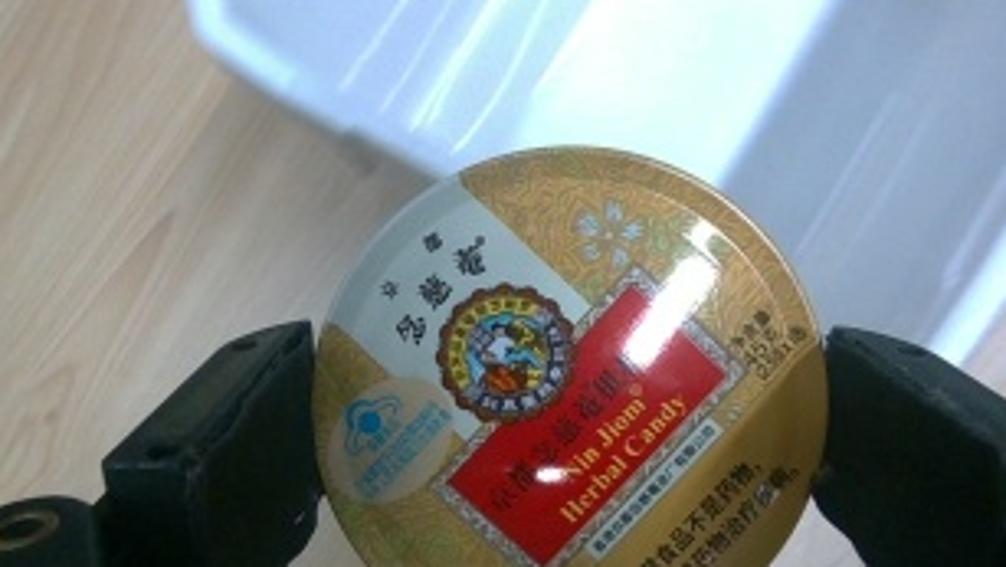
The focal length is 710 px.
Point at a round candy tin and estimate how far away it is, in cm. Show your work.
Position in the image: (571, 381)
Edges: (316, 403), (824, 403)
Apparent size = 824 - 316 = 508 px
Physical size ≈ 6.5 cm
Distance from the camera = focal length · physical size / apparent size = 710 · 6.5 / 508 = 9.1 cm
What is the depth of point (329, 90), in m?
0.143
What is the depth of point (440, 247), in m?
0.088
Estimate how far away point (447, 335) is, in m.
0.088
